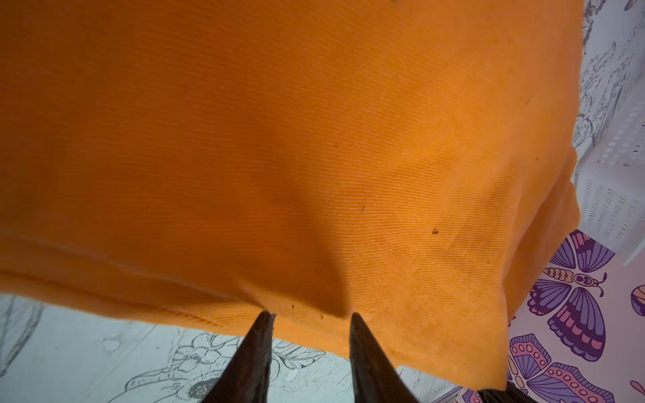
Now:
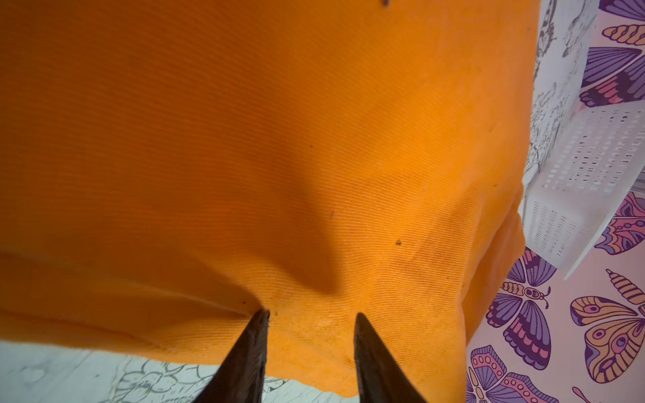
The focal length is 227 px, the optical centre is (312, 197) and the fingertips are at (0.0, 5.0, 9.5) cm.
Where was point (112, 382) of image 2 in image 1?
[169, 353]
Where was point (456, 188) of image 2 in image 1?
[493, 167]
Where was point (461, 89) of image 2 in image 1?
[488, 65]
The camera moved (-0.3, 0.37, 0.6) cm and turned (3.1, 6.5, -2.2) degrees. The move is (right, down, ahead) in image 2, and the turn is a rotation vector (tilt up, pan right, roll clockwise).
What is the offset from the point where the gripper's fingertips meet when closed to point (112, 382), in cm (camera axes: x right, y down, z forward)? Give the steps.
In image 1: (169, 353)
Lens distortion: small
Corrected for the turn = (169, 353) rotated by (-3.1, -6.5, 2.2) degrees = (116, 380)
Disparity in x = 116 - 112 = 4 px, too small to triangulate
Estimated depth ≈ 9.4 cm
Right of the camera ≈ -8.3 cm
Down from the camera ≈ 7.2 cm
From the fingertips = (right, down, depth) - fingertips = (-8.3, 7.2, 9.4) - (0.0, 5.0, 9.5) = (-8.3, 2.2, -0.1) cm
Would the fingertips close on that exact spot? no
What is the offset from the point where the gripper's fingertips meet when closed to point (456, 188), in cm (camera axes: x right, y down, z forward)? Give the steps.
In image 1: (493, 167)
Lens distortion: small
Corrected for the turn = (493, 167) rotated by (-3.1, -6.5, 2.2) degrees = (454, 187)
Disparity in x = 454 - 456 = -2 px, too small to triangulate
Estimated depth ≈ 12.0 cm
Right of the camera = (x - centre x) × depth / focal length = (456 - 312) × 12.0 / 227 = 7.6 cm
Down from the camera = (y - centre y) × depth / focal length = (188 - 197) × 12.0 / 227 = -0.5 cm
From the fingertips = (right, down, depth) - fingertips = (7.6, -0.5, 12.0) - (0.0, 5.0, 9.5) = (7.6, -5.5, 2.5) cm
Would the fingertips close on that exact spot? no
